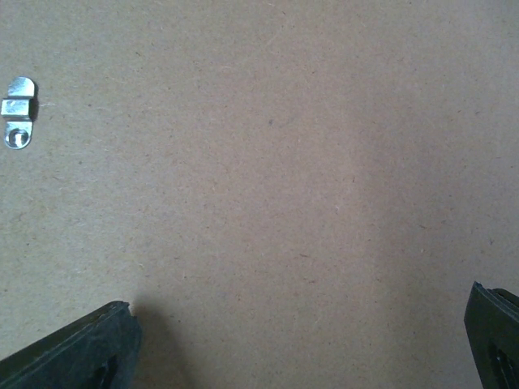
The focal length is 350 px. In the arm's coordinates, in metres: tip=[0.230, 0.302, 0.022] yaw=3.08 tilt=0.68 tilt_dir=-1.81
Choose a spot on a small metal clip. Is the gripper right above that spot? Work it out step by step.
Small metal clip: at (17, 109)
Going straight down, the gripper lands at: (296, 316)
Offset right in the picture ≈ -0.091 m
Offset up in the picture ≈ 0.065 m
Picture right, in the arm's axes = (cos(yaw), sin(yaw)) = (cos(3.08), sin(3.08)) = (-0.998, 0.062)
Picture up, in the arm's axes = (-sin(yaw), cos(yaw)) = (-0.062, -0.998)
Move = offset right * picture right + offset up * picture up = -0.091 * (-0.998, 0.062) + 0.065 * (-0.062, -0.998) = (0.087, -0.071) m
Goal = tip + move = (0.230, 0.302) + (0.087, -0.071) = (0.317, 0.231) m
Distance to move = sqrt(0.087^2 + (-0.071)^2) = 0.112 m
Lined up (within 0.02 m)? 0.112 >= 0.02, so no
